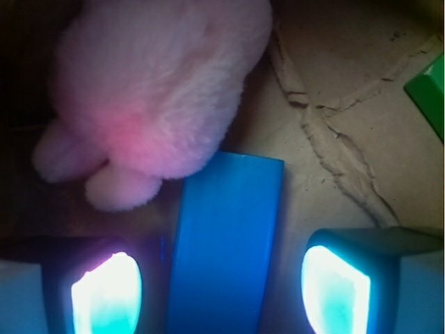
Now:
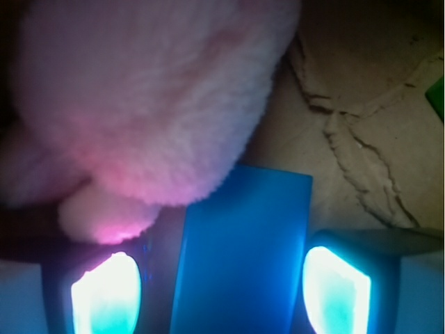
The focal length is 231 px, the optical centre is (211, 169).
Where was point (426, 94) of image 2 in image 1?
[404, 87]
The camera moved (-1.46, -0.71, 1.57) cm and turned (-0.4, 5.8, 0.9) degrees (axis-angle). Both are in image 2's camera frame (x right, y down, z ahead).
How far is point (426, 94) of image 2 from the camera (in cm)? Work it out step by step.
Match in image 1: (404, 87)
Lens distortion: too large to triangulate
Depth by eye ≈ 8.3 cm
